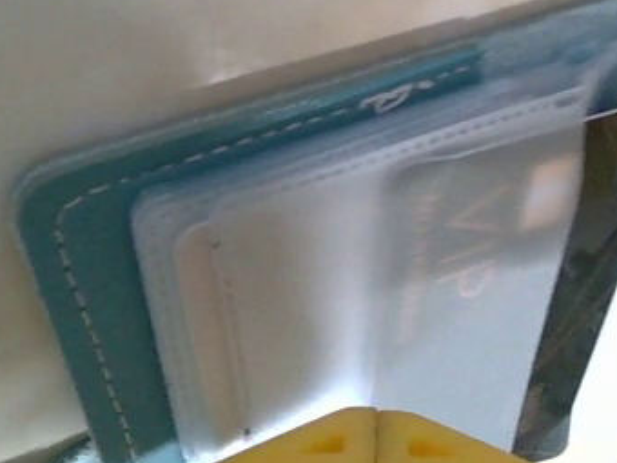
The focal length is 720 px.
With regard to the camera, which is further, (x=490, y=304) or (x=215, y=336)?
(x=490, y=304)

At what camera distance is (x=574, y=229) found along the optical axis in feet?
0.36

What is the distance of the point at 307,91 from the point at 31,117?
30 mm

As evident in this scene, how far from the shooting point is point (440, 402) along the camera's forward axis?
4.58 inches

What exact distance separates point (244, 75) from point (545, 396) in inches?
3.55

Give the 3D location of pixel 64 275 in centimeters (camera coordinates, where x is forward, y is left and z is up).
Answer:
(7.8, 2.5, -0.4)

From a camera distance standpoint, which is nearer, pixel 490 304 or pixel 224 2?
pixel 224 2

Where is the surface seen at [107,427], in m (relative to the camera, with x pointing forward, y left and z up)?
(0.091, 0.024, -0.024)

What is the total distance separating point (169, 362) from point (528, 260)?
0.182ft

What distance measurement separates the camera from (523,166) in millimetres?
96

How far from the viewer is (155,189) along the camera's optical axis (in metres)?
0.08

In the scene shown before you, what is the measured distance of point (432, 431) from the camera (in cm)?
8.5

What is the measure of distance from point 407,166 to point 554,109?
0.078 ft

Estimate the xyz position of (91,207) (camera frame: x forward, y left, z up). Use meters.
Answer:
(0.075, 0.022, 0.003)

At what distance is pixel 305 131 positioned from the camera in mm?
82

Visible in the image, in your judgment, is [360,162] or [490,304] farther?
[490,304]

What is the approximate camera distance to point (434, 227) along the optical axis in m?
0.10

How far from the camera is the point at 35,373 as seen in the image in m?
0.09

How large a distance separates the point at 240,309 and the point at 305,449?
0.058 ft

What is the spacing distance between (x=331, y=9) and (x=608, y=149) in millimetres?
51

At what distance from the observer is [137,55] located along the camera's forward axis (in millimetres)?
71
